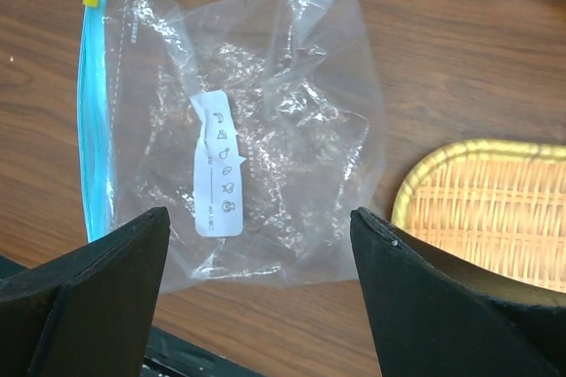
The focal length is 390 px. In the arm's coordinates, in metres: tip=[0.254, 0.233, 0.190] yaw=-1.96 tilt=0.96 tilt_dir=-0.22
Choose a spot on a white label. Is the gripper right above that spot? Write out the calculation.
White label: at (217, 158)
Spot straight below the gripper: (308, 203)
Gap right in the image ≈ -0.074 m
Gap up in the image ≈ 0.038 m
Image right, in the arm's axes = (cos(yaw), sin(yaw)) = (cos(-1.96), sin(-1.96)) = (-0.379, -0.925)
Image up, in the arm's axes = (-sin(yaw), cos(yaw)) = (0.925, -0.379)
Move = gap right · image right + gap up · image up = -0.074 · (-0.379, -0.925) + 0.038 · (0.925, -0.379) = (0.063, 0.054) m
Goal = tip + move = (0.254, 0.233) + (0.063, 0.054) = (0.317, 0.287) m
Length of the move = √(0.063² + 0.054²) = 0.083 m
Lined up (within 0.02 m)? 0.083 ≥ 0.02, so no
